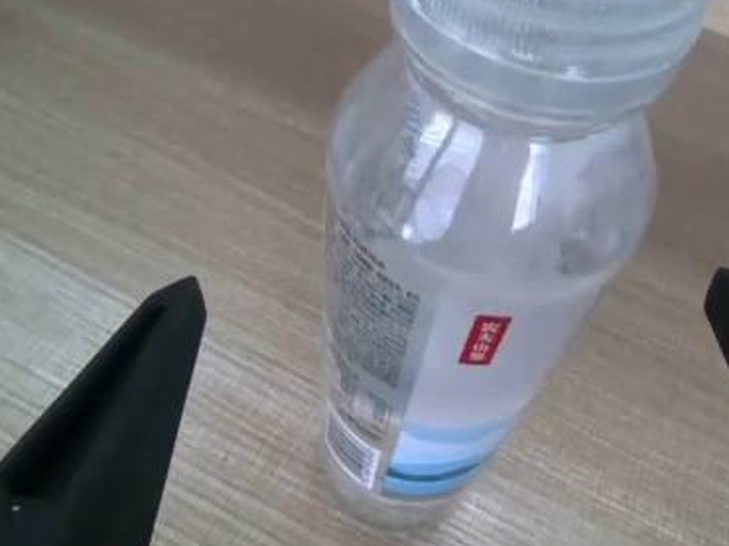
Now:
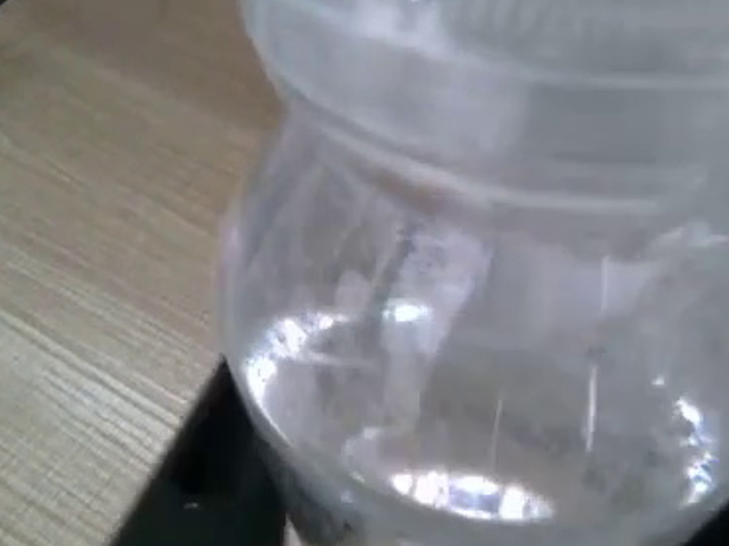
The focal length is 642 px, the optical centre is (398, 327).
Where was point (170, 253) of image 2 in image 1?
[157, 187]
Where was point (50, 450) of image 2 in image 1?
[68, 347]
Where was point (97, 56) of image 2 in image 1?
[77, 13]
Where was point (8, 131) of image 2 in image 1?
[3, 83]
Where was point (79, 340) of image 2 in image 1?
[85, 260]
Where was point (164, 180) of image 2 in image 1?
[147, 125]
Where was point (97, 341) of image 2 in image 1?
[100, 261]
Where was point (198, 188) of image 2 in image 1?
[177, 131]
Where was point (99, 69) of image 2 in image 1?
[80, 26]
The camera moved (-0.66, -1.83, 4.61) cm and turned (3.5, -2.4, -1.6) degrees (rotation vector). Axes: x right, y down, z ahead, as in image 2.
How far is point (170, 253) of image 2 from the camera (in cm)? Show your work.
Same point in image 1: (157, 187)
Lens distortion: small
Without the rotation = (157, 187) rotated by (-3.5, 2.4, 1.6) degrees = (193, 223)
Shift in y = 223 − 253 = -30 px
Pixels from centre = 223 − 327 = -104 px
Depth = (focal length × move down − pixels from centre × move ahead) ÷ shift = (642 × (-1.83) − (-104) × 4.61) ÷ (-30) = (-1174.86 − (-479.44)) ÷ (-30) = -695.42 ÷ (-30) = 23.2 cm
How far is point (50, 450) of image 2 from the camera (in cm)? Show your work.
Same point in image 1: (68, 347)
Lens distortion: small
Without the rotation = (68, 347) rotated by (-3.5, 2.4, 1.6) degrees = (99, 377)
Shift in y = 377 − 450 = -73 px
Pixels from centre = 377 − 327 = 50 px
Depth = (focal length × move down − pixels from centre × move ahead) ÷ shift = (642 × (-1.83) − 50 × 4.61) ÷ (-73) = (-1174.86 − 230.5) ÷ (-73) = -1405.36 ÷ (-73) = 19.3 cm
